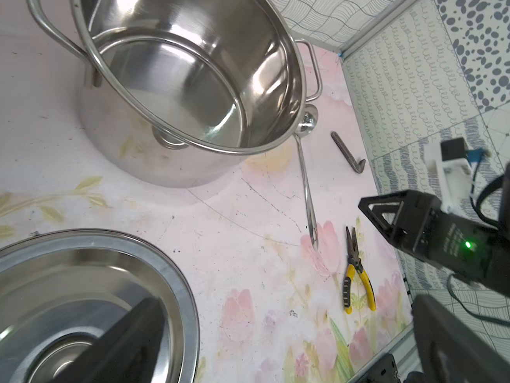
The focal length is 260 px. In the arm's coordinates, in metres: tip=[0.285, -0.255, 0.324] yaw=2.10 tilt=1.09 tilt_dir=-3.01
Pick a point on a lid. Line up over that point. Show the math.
Lid: pixel (12, 318)
Spot straight below the gripper: (135, 311)
Offset right in the picture ≈ -0.104 m
Offset up in the picture ≈ -0.006 m
Picture right, in the arm's axes = (cos(yaw), sin(yaw)) = (cos(2.10), sin(2.10)) = (-0.505, 0.863)
Picture up, in the arm's axes = (-sin(yaw), cos(yaw)) = (-0.863, -0.505)
Move = offset right × picture right + offset up × picture up = -0.104 × (-0.505, 0.863) + (-0.006) × (-0.863, -0.505) = (0.058, -0.087) m
Target = tip + move = (0.285, -0.255) + (0.058, -0.087) = (0.343, -0.342) m
Length of the move = √(0.058² + (-0.087)²) = 0.105 m
Lined up already (within 0.02 m)? 0.105 ≥ 0.02, so no
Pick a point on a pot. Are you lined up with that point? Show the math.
Pot: pixel (197, 100)
Spot straight below the gripper: (135, 311)
Offset right in the picture ≈ 0.020 m
Offset up in the picture ≈ 0.299 m
Picture right, in the arm's axes = (cos(yaw), sin(yaw)) = (cos(2.10), sin(2.10)) = (-0.505, 0.863)
Picture up, in the arm's axes = (-sin(yaw), cos(yaw)) = (-0.863, -0.505)
Move = offset right × picture right + offset up × picture up = 0.020 × (-0.505, 0.863) + 0.299 × (-0.863, -0.505) = (-0.268, -0.134) m
Target = tip + move = (0.285, -0.255) + (-0.268, -0.134) = (0.017, -0.389) m
Length of the move = √((-0.268)² + (-0.134)²) = 0.300 m
Lined up (within 0.02 m)? 0.300 ≥ 0.02, so no
